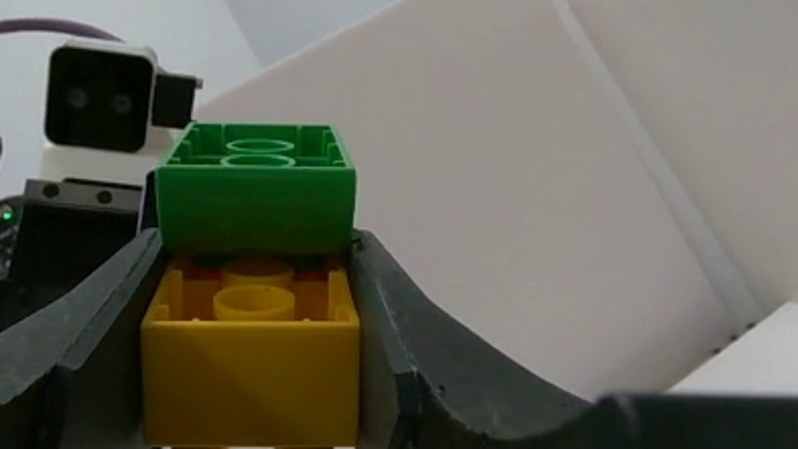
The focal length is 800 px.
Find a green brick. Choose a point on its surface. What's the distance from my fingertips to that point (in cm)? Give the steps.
Where the fingertips would meet: pixel (256, 251), depth ≈ 14.9 cm
Green brick: pixel (240, 185), depth ≈ 13.0 cm
Ahead = object depth - fingertip depth = 13.0 - 14.9 = -1.9 cm
Right of the fingertips ≈ -0.2 cm
Down from the fingertips ≈ -1.3 cm
Straight-line distance = √(ahead² + right² + down²) = √((-1.9)² + (-0.2)² + (-1.3)²) = 2.3 cm
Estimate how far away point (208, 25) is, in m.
2.207
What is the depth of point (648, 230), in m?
1.005
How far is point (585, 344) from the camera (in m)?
0.962
